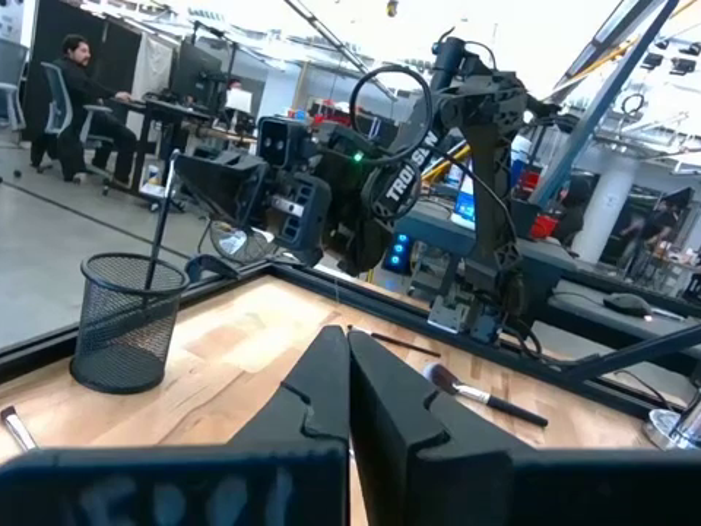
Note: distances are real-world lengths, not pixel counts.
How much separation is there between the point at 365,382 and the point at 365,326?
449mm

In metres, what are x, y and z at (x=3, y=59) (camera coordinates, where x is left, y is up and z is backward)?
(2.400, 1.415, -3.052)

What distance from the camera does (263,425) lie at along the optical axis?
6.2cm

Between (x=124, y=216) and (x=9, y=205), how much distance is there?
0.584m

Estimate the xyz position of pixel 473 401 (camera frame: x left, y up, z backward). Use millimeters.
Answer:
(-116, -131, -459)

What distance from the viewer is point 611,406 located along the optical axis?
55.0 centimetres

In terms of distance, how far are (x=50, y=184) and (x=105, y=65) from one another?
1.068m

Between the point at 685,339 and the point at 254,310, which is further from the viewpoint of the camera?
the point at 685,339

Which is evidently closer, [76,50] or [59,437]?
[59,437]

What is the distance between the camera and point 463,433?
0.063 m

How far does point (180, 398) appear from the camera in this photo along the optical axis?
328 mm

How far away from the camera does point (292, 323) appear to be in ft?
1.573

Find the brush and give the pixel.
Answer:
(159, 231)

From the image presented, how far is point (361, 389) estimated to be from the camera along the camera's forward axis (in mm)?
84

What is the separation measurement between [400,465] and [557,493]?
3.1 centimetres

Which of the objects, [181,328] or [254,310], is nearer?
[181,328]

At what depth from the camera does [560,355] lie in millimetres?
617

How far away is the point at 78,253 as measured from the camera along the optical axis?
6.993ft
